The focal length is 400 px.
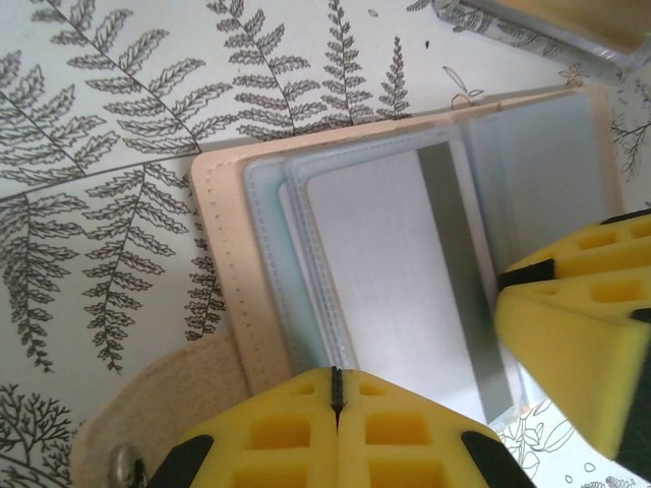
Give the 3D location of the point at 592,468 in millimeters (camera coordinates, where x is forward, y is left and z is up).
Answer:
(156, -105, -89)

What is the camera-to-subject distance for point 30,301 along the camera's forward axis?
3.09 inches

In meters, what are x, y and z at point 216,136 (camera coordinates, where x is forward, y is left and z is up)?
(0.096, 0.027, 0.026)

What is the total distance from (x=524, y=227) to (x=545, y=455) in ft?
0.281

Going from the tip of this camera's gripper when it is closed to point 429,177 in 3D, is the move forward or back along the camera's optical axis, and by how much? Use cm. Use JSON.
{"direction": "forward", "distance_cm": 2.0}

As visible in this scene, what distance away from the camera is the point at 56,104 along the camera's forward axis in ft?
0.267

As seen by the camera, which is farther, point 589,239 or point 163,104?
point 589,239

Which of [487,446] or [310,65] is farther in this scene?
[310,65]

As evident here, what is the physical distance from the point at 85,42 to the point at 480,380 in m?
0.134

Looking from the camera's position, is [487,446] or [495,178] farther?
[495,178]

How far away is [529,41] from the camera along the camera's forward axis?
14.4 cm

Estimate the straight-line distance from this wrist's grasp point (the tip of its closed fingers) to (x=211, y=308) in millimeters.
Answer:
35

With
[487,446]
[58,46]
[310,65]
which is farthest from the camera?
[310,65]

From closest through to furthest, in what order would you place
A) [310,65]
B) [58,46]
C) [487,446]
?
[487,446], [58,46], [310,65]

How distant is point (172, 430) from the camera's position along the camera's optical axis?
0.288 feet

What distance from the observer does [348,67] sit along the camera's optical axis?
11.2cm

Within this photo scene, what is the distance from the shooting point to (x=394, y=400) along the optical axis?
0.075 meters

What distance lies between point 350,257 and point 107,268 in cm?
5.6

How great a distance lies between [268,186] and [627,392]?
0.089 meters

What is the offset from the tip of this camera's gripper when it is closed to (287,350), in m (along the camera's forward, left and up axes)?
(0.004, 0.012, 0.008)

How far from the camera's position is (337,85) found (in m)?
0.111

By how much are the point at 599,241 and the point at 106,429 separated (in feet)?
0.451

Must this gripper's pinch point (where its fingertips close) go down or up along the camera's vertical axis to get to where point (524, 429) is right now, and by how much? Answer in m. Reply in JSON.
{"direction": "down", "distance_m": 0.032}

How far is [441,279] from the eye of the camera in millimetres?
114

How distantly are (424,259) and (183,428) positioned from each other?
74 mm

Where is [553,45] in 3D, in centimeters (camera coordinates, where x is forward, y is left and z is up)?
(15.0, -8.6, 7.6)

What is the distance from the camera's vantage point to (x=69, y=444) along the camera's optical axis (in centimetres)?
8.1
